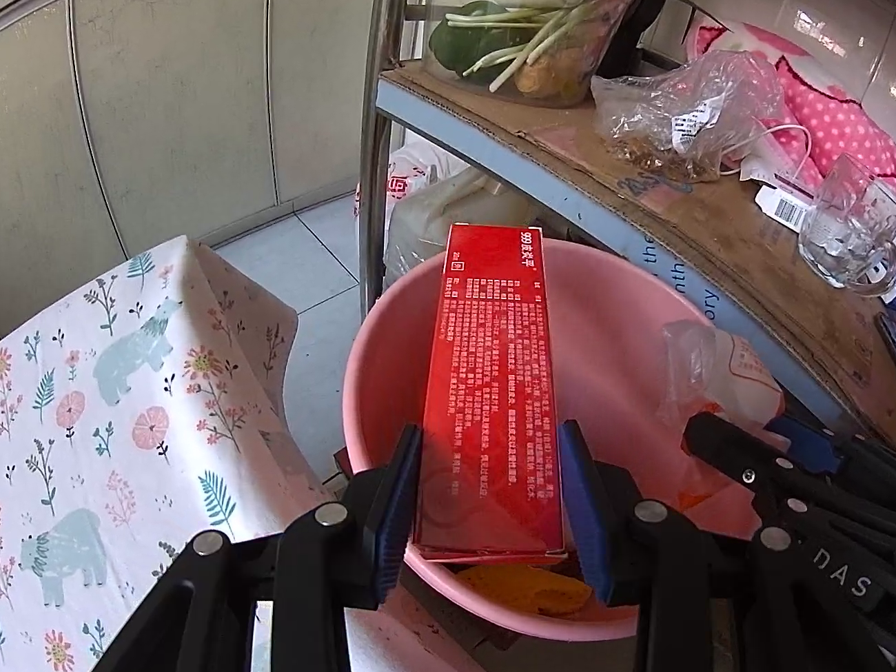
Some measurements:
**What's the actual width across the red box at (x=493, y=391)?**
~1.6 inches

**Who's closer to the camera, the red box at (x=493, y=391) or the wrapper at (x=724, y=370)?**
The red box

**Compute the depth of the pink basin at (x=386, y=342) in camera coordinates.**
~8.1 inches

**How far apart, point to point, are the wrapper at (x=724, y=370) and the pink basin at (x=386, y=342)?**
~6.1 inches

